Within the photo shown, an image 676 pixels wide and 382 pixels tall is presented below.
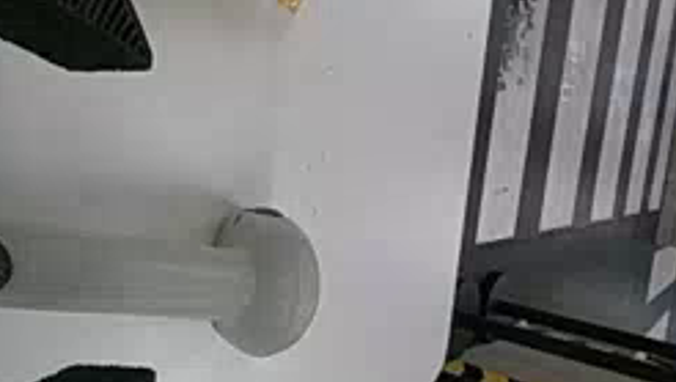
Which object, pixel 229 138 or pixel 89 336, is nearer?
pixel 89 336

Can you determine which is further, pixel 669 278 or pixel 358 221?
pixel 669 278

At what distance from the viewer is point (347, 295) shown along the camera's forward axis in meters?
0.424

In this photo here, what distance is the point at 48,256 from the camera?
7.99 inches

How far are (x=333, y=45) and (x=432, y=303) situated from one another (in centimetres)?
26.3

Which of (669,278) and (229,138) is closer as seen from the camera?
(229,138)

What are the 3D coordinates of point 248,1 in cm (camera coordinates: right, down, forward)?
(-4.6, -9.7, 31.3)

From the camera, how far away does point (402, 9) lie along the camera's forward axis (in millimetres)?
423

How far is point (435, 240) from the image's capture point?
51.3 centimetres

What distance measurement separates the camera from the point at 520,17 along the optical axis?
7.883ft

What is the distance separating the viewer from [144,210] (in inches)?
11.12

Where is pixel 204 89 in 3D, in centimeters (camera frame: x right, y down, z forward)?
(-6.5, -5.0, 29.9)

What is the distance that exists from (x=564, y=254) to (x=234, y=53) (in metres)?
3.391

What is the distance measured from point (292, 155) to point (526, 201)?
2.583m

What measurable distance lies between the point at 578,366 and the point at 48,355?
2.527 metres

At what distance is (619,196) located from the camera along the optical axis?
420.8 centimetres

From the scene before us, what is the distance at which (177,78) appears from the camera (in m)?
0.286

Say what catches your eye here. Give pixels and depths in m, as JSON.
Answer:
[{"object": "pale scanner", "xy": [127, 270], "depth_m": 0.222}]
